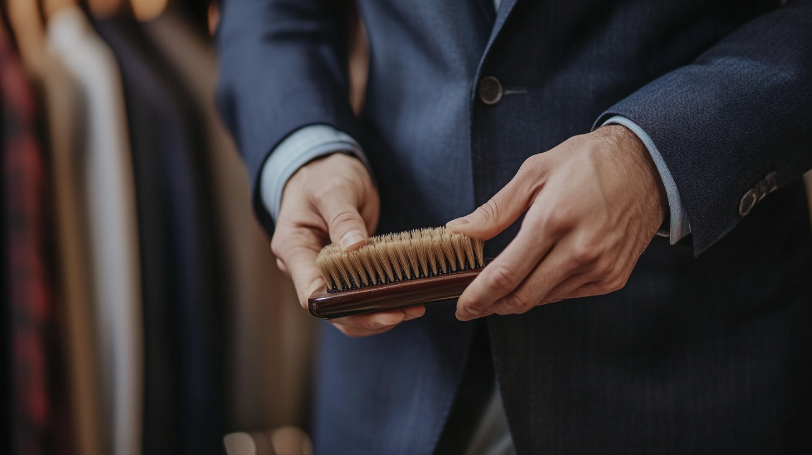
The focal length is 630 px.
How far from the camera would you say the light blue shirt cuff at pixel 667,182 is in centimetres? No need to be exact.
40

